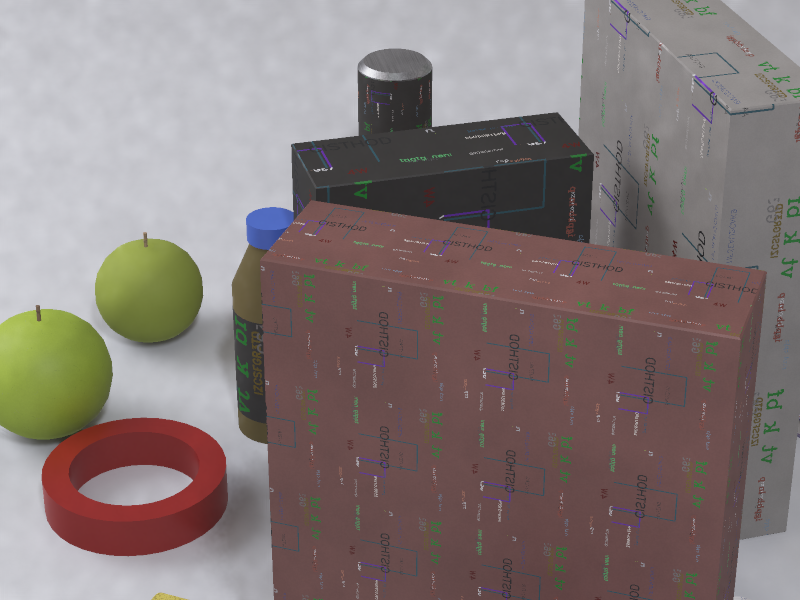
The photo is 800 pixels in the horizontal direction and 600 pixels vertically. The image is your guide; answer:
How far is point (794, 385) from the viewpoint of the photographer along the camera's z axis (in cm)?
108.8

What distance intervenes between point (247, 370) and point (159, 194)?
1.168 feet

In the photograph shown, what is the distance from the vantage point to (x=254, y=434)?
48.03 inches

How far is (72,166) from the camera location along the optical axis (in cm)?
156.4

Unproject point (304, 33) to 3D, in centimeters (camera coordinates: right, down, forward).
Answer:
(-8.7, -24.3, 180.7)

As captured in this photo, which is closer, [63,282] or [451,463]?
[451,463]

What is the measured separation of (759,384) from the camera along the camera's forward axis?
1081mm

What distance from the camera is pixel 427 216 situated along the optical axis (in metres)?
1.087

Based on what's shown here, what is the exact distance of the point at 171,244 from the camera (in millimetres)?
1315

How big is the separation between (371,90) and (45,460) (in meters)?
0.384

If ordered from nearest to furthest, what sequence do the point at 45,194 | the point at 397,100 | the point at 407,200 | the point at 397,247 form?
the point at 397,247 < the point at 407,200 < the point at 397,100 < the point at 45,194

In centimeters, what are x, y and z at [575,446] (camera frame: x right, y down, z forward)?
(7.3, 6.1, 81.8)

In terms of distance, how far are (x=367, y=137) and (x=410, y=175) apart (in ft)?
0.179

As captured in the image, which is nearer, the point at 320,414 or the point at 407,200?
the point at 320,414

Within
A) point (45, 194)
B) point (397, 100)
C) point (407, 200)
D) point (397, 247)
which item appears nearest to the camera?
point (397, 247)

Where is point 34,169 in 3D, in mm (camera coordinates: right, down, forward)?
(-288, -103, 1559)

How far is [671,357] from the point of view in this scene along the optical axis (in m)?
0.783

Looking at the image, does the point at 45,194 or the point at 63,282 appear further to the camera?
the point at 45,194

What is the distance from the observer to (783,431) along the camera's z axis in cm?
110.2

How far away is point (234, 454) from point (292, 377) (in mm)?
369

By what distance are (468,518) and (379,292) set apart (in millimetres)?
112

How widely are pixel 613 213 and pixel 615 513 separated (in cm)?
37.5

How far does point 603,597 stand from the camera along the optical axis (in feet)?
2.791
